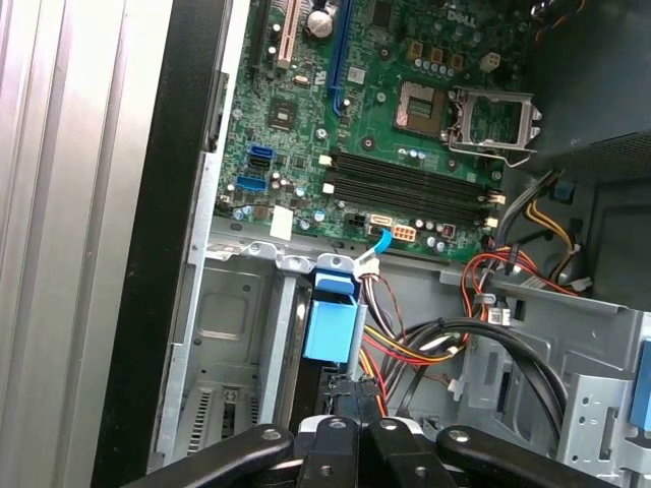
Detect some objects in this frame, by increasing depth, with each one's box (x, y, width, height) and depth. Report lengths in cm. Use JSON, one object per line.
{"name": "blue plastic latch", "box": [314, 271, 41, 25], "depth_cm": 17.9}
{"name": "blue plastic latch", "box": [304, 297, 54, 66], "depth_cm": 18.5}
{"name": "metal computer case", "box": [150, 2, 498, 483], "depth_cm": 23.8}
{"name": "black cable bundle", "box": [437, 318, 131, 121], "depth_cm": 25.3}
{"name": "green motherboard", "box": [216, 0, 314, 260], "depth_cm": 32.3}
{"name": "black RAM slot", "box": [332, 149, 153, 50], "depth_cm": 32.4}
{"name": "black RAM slot", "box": [334, 178, 151, 45], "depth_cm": 32.4}
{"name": "metal CPU socket bracket", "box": [441, 87, 101, 81], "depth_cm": 34.3}

